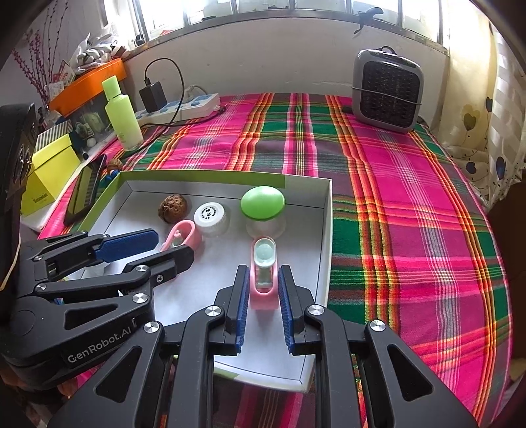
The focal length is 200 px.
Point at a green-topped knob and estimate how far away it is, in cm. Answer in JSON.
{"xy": [262, 202], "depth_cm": 14.8}
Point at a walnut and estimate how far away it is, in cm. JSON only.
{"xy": [173, 208], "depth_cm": 17.0}
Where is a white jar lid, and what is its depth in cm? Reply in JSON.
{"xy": [210, 216], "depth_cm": 16.2}
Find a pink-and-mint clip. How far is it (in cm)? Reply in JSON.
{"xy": [263, 273], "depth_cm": 12.3}
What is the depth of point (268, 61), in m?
0.39
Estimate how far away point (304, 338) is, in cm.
6.8
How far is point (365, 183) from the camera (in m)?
0.19
